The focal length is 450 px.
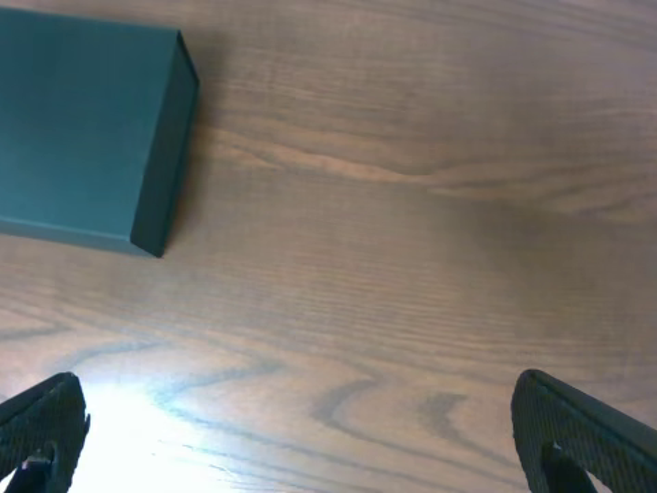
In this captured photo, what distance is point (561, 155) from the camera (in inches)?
17.74

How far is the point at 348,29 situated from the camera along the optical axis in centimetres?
46.4

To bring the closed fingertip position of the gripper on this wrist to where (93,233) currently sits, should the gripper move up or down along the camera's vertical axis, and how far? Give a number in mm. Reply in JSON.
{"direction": "up", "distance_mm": 44}

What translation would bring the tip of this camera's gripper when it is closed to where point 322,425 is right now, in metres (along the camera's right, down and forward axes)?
(0.002, 0.118, 0.285)

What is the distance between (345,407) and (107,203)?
0.841ft

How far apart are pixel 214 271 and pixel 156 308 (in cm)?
6.1

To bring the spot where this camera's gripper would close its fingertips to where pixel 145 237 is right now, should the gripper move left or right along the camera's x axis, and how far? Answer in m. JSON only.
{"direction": "left", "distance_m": 0.141}

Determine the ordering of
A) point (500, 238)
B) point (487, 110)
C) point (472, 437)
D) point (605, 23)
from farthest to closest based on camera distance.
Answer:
1. point (605, 23)
2. point (487, 110)
3. point (500, 238)
4. point (472, 437)

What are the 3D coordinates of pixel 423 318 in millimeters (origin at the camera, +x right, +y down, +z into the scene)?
(84, 64, 406)

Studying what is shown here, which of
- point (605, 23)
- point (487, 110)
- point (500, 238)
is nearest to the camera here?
point (500, 238)

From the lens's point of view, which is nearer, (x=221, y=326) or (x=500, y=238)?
(x=221, y=326)

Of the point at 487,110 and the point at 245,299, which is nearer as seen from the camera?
the point at 245,299

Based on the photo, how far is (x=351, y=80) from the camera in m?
0.45

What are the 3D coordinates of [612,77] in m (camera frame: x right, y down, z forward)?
(0.288, -0.172, 0.474)

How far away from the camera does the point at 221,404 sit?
14.83 inches

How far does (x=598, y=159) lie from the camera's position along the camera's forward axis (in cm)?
45.2

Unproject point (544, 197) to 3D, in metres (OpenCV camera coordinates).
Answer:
(0.204, -0.046, 0.439)

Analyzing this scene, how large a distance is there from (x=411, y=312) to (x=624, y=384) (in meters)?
0.19

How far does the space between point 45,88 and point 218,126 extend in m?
0.15

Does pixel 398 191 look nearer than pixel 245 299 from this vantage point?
No

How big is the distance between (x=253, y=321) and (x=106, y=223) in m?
0.15

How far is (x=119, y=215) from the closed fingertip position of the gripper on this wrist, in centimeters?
27.5

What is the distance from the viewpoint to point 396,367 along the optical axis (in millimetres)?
395

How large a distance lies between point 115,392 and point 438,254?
314mm

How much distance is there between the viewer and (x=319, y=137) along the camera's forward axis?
43.6 cm

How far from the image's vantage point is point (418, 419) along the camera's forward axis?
15.24 inches

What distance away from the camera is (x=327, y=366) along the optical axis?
0.39 m
